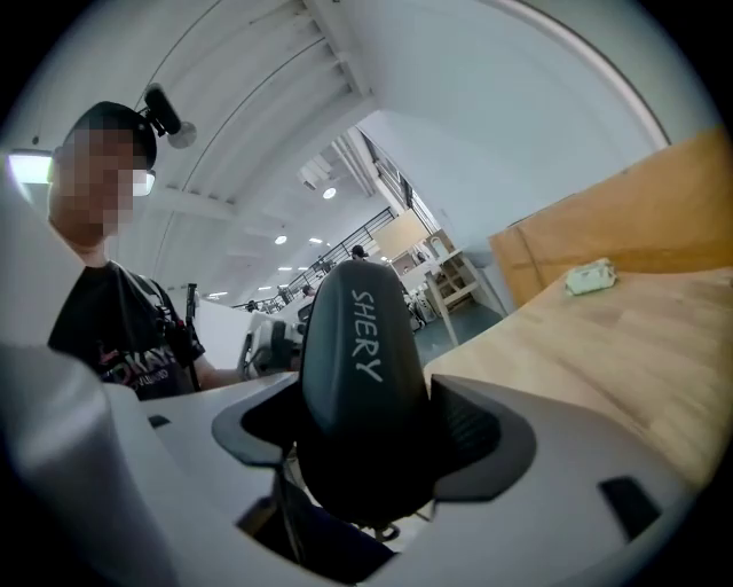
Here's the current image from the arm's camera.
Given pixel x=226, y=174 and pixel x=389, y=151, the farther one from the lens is pixel x=389, y=151.
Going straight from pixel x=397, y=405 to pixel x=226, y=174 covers 7.3 ft.
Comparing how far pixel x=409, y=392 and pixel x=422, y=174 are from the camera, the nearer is pixel x=409, y=392.
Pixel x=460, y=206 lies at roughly 4.5 ft from the camera.
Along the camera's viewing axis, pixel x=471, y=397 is 0.2 ft out.
